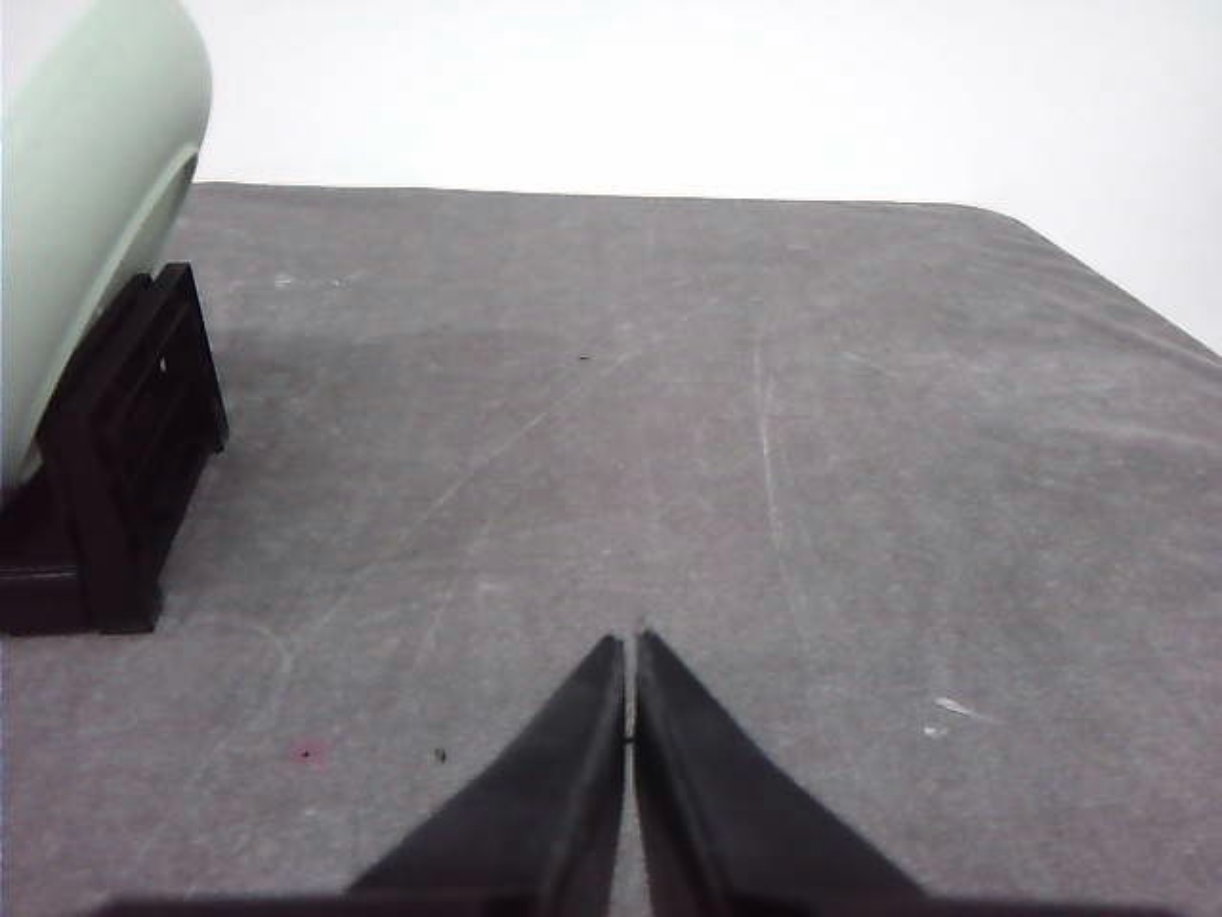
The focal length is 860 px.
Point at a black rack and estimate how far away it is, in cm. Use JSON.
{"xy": [134, 425], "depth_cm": 27.3}
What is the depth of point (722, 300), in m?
0.536
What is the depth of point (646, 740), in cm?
9.7
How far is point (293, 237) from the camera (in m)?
0.573
